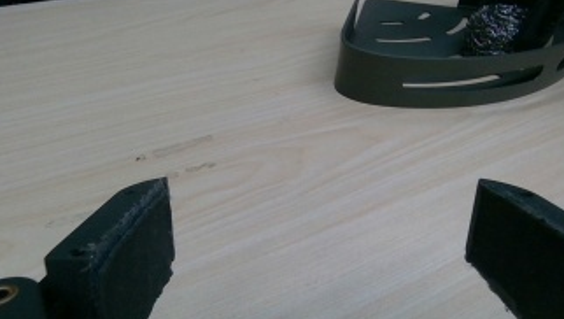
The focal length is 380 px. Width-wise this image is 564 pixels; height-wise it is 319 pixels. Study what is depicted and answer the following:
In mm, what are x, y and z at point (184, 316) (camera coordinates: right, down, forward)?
(-44, 71, 170)

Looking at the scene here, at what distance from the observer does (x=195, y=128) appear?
270 millimetres

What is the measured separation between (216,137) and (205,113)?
0.030 m

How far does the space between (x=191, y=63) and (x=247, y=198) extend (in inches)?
6.54

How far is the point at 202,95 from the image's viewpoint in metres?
0.301

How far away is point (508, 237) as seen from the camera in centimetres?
8.3

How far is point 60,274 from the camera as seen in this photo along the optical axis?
65mm

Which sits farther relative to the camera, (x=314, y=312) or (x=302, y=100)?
(x=302, y=100)

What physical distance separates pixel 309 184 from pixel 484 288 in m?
0.107

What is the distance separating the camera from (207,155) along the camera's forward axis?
0.250m

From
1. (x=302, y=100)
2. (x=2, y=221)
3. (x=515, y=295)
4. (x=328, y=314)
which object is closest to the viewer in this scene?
(x=515, y=295)

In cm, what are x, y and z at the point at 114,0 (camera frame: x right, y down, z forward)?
(-19.1, -18.1, 44.3)

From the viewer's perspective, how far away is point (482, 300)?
175 millimetres

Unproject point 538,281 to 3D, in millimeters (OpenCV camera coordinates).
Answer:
(52, 25, 75)

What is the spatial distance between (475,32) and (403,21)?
8.7 cm

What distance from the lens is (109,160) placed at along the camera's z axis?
24.6cm

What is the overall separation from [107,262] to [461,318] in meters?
0.161

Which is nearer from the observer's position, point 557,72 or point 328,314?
point 328,314

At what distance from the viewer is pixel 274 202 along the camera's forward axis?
22.0 centimetres

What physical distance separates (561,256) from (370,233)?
13.6cm

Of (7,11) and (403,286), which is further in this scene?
(7,11)

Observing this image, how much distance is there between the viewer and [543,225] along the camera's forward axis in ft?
0.241

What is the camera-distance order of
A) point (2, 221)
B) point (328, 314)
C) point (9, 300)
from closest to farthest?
point (9, 300), point (328, 314), point (2, 221)
